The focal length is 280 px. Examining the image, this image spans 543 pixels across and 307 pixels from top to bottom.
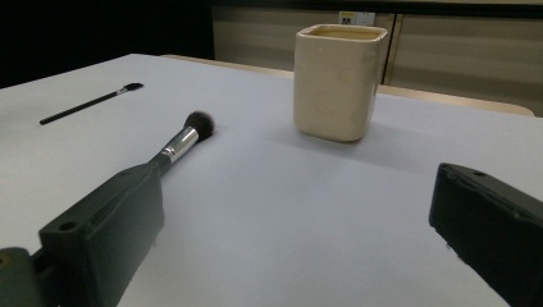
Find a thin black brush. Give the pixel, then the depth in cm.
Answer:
(90, 104), 41.7 cm

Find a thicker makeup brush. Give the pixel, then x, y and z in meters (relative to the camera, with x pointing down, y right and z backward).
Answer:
[179,142], at (-0.010, -0.093, -0.286)

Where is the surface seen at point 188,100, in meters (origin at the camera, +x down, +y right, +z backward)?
(-0.079, -0.124, -0.419)

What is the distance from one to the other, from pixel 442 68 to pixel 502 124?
3.906ft

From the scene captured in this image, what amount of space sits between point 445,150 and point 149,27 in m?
1.421

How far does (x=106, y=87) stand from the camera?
48.0 cm

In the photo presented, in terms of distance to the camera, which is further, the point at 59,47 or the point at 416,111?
the point at 59,47

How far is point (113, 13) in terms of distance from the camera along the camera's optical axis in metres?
1.179

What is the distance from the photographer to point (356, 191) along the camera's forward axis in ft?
0.789

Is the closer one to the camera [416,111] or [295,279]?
[295,279]

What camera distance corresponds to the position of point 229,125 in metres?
0.348

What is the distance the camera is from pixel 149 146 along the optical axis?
311 mm

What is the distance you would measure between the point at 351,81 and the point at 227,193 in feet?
0.510

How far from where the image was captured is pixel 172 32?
54.46 inches

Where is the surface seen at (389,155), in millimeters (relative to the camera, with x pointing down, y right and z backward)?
(3, 122, -285)

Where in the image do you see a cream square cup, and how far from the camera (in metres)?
(340, 79), 0.267 metres

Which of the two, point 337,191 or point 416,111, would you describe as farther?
point 416,111

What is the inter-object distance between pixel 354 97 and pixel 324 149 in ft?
0.201

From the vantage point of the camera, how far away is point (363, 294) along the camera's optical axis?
0.164m

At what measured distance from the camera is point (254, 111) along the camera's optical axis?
380 mm
